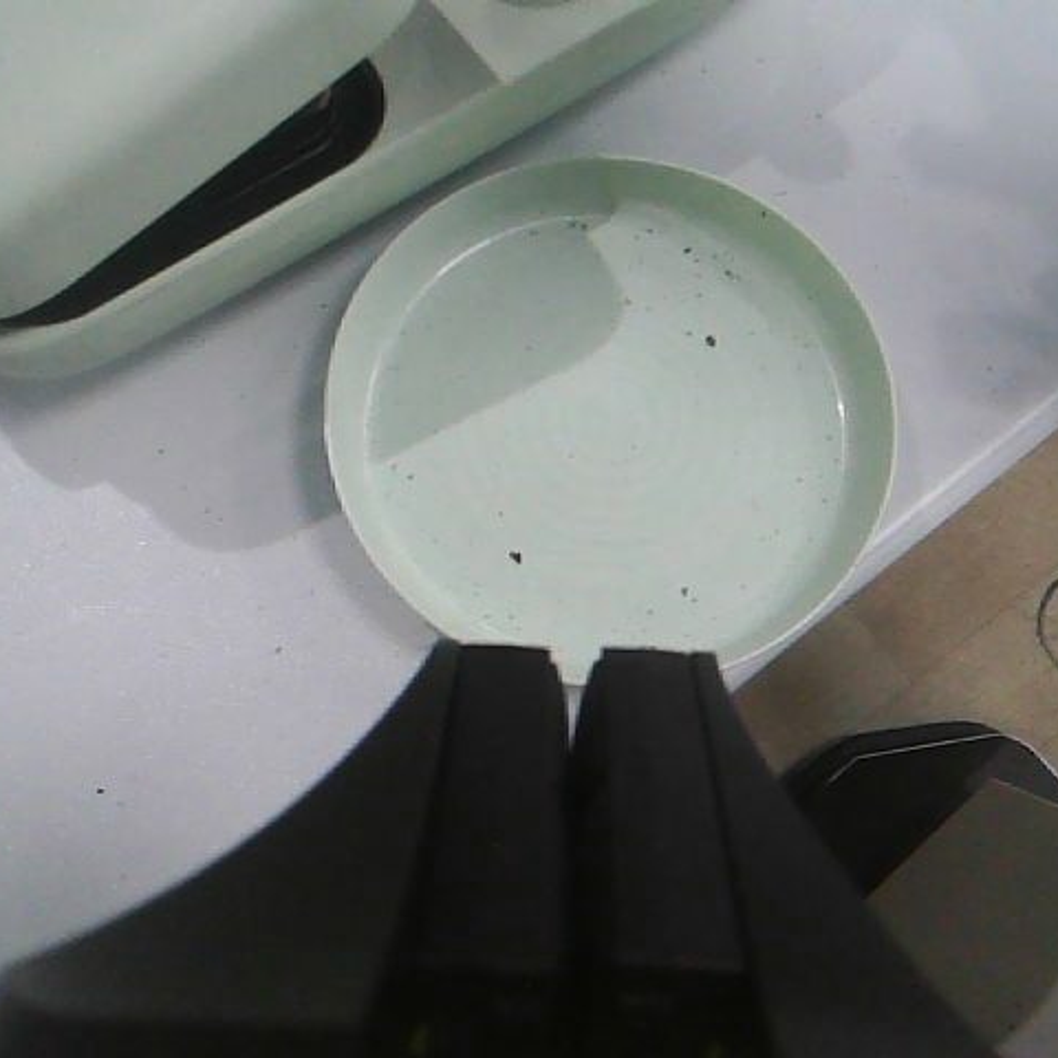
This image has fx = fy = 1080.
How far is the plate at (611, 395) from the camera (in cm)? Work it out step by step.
Physical size ≈ 18.4 cm
Edge pixels: (327, 446), (888, 388)
Size in the image = sqrt((888 - 327)^2 + (446 - 388)^2) = 564 px
Distance = focal length * physical size / size in the image = 1080 * 18.4 / 564 = 35.2 cm
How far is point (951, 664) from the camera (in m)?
1.163
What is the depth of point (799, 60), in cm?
42.3
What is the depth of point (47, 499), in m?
0.349
